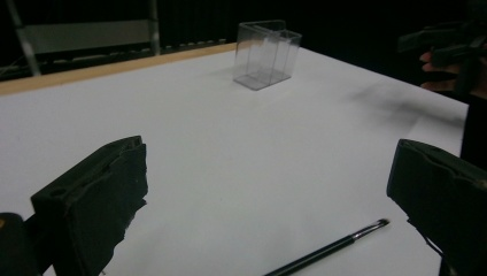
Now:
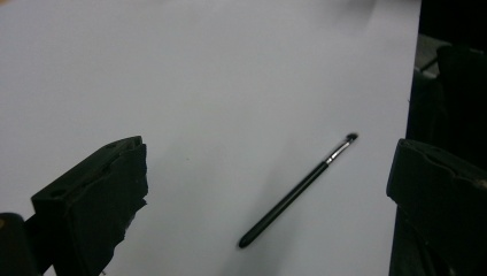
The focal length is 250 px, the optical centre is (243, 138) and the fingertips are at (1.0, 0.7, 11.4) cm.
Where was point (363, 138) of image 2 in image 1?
[396, 226]
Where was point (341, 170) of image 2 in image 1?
[368, 249]
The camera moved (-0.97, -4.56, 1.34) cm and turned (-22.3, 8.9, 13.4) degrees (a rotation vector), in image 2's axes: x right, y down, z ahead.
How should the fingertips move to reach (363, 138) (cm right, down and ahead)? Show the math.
Same point in image 1: (396, 226)
Lens distortion: small
With the camera's turn undone = (396, 226) rotated by (22.3, -8.9, -13.4) degrees = (347, 94)
Shift in y = 94 - 138 = -44 px
Pixels from centre = 94 - 138 = -44 px
Depth = (focal length * move down - pixels from centre * move ahead) / shift = (250 * (-4.56) - (-44) * 1.34) / (-44) = (-1140 - (-58.96)) / (-44) = -1081.04 / (-44) = 24.6 cm
Right of the camera = (x - centre x) * depth / focal length = (363 - 243) * 24.6 / 250 = 11.8 cm
Down from the camera = (y - centre y) * depth / focal length = (138 - 138) * 24.6 / 250 = 0.0 cm
From the fingertips = (right, down, depth) - fingertips = (11.8, 0.0, 24.6) - (1.0, 0.7, 11.4) = (10.8, -0.7, 13.2) cm
Between the fingers? no
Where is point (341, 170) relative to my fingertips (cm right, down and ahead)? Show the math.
Same point in image 1: (368, 249)
Lens distortion: small
With the camera's turn undone = (368, 249) rotated by (22.3, -8.9, -13.4) degrees = (325, 119)
Shift in y = 119 - 170 = -51 px
Pixels from centre = 119 - 138 = -19 px
Depth = (focal length * move down - pixels from centre * move ahead) / shift = (250 * (-4.56) - (-19) * 1.34) / (-51) = (-1140 - (-25.46)) / (-51) = -1114.54 / (-51) = 21.9 cm
Right of the camera = (x - centre x) * depth / focal length = (341 - 243) * 21.9 / 250 = 8.6 cm
Down from the camera = (y - centre y) * depth / focal length = (170 - 138) * 21.9 / 250 = 2.8 cm
From the fingertips = (right, down, depth) - fingertips = (8.6, 2.8, 21.9) - (1.0, 0.7, 11.4) = (7.6, 2.1, 10.5) cm
Between the fingers? no
